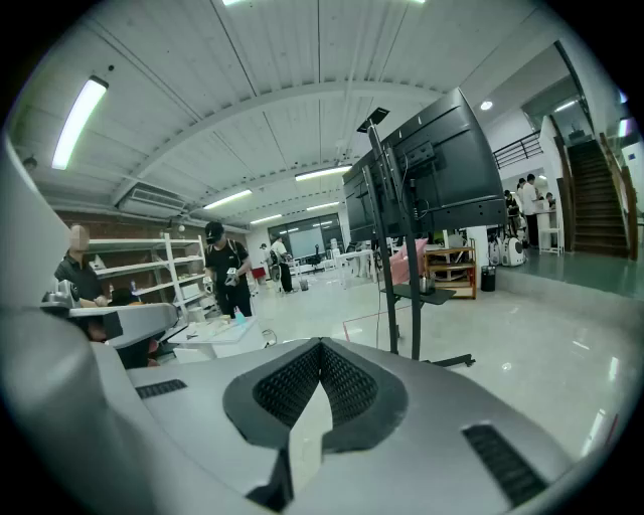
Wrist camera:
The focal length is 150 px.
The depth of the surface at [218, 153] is 1.9 m.
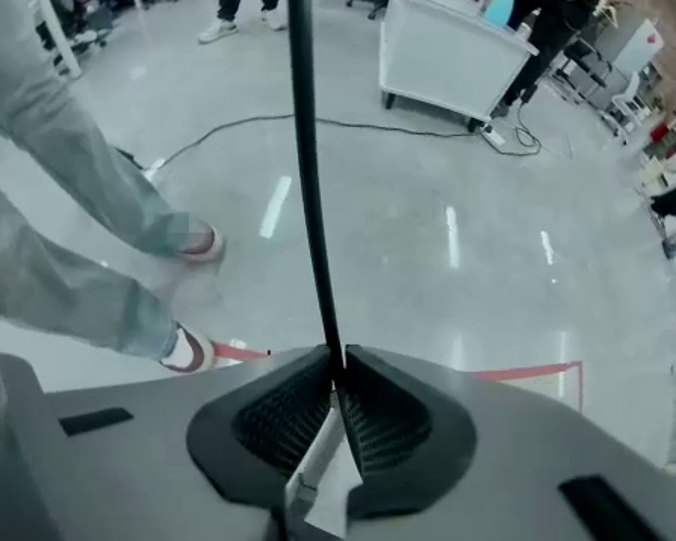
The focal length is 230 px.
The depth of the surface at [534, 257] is 0.7 m.
